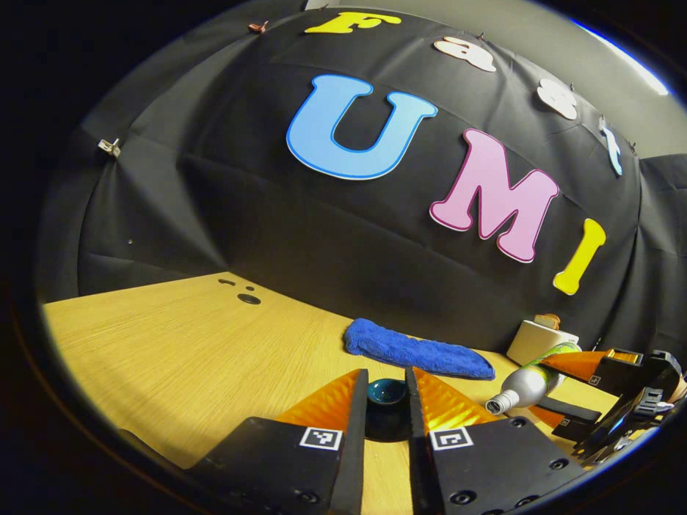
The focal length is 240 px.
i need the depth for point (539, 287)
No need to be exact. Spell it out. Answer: Twenty inches.
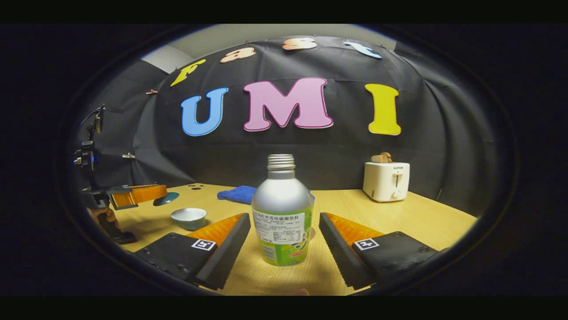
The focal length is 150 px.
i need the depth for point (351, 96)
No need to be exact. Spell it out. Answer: Nineteen inches.
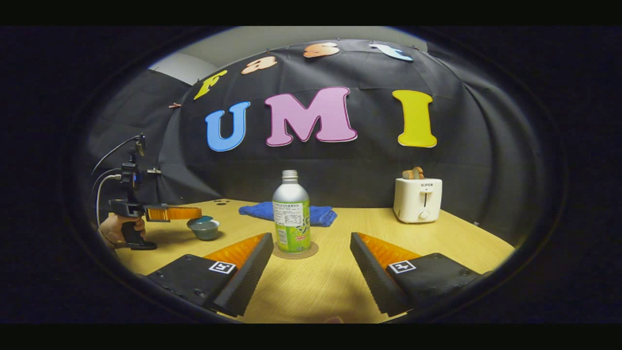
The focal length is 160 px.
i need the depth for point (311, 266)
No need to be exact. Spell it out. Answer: Eight inches.
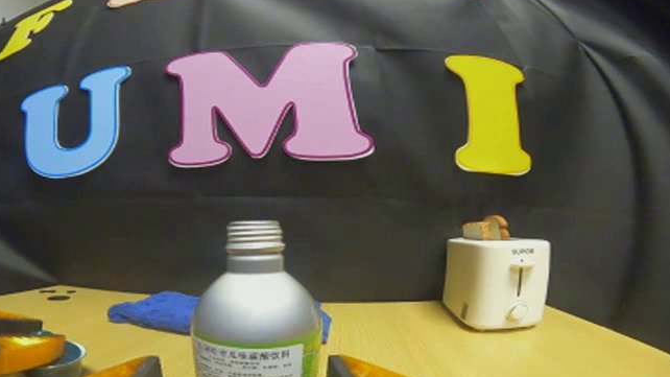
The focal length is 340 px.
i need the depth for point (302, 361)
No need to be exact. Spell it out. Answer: Five inches.
